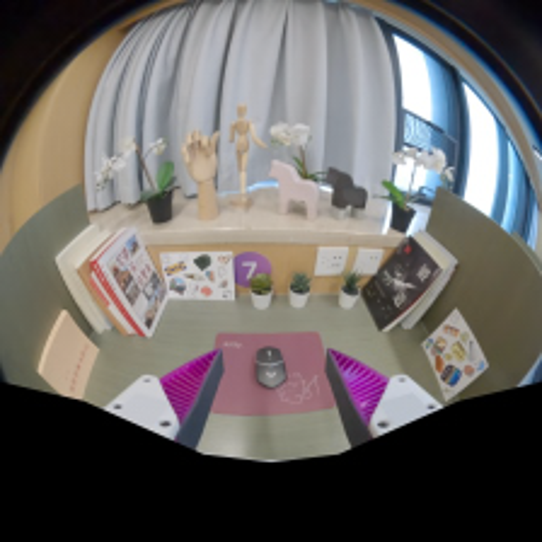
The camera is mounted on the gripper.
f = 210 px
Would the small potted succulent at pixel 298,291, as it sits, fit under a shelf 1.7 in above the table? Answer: no
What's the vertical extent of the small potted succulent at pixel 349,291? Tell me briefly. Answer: Its top is 4.1 in up.
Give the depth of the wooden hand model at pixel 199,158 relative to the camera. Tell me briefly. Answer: 18.0 in, roughly.
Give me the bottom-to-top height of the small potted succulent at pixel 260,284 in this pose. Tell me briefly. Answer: It's 3.8 in tall.
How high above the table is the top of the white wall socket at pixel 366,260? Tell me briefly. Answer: Its top is 6.0 in up.
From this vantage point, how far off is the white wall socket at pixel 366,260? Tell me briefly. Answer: The depth is 22.9 in.
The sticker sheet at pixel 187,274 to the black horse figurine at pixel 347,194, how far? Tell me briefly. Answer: I'd say 20.1 in.
